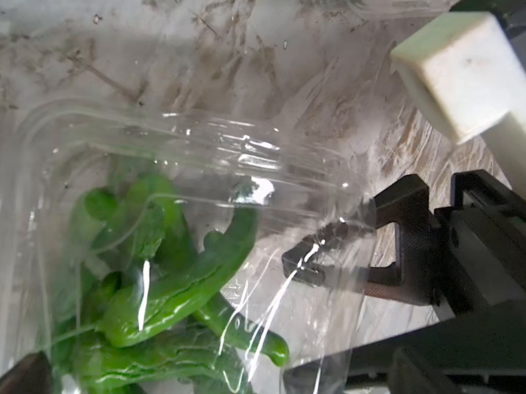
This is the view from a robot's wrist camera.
Q1. How much more forward travel do the fingers need to be level with the small green pepper at pixel <140, 316>? Answer in millimeters. Format: JSON
A1. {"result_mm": 24}

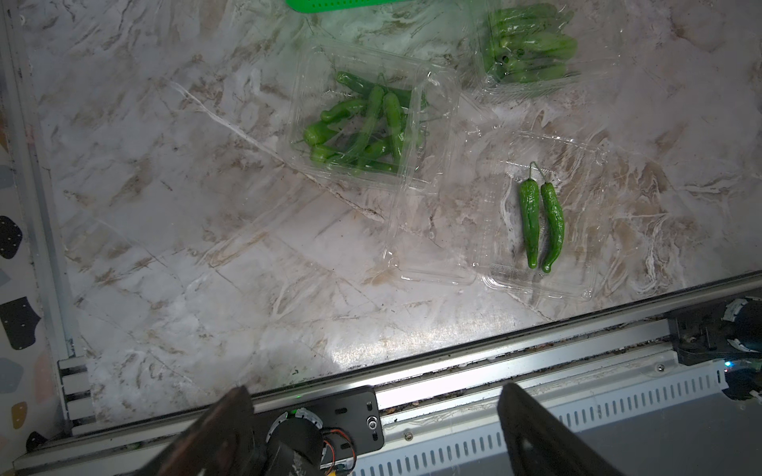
Q2. How much more forward travel do the fingers need to be level with the small green pepper at pixel <347, 108>? Answer in millimeters. Format: JSON
A2. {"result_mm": 272}

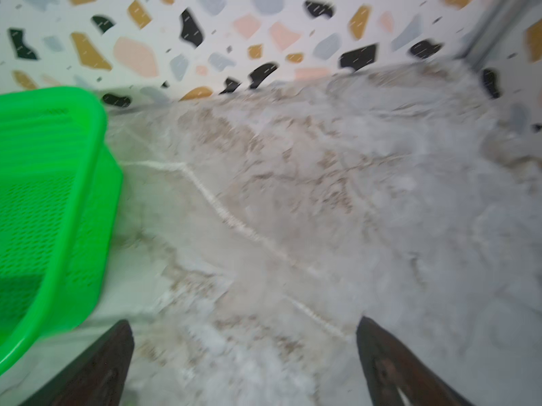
Q3. How much more forward travel do the fingers need to be level with the green basket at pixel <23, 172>? Answer in millimeters. Format: JSON
A3. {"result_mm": 249}

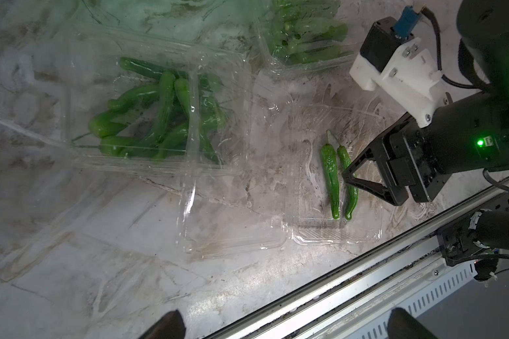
Q4. How much more forward travel do the fingers need to be level with the small green pepper at pixel <329, 156>? Answer in millimeters. Format: JSON
A4. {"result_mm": 255}

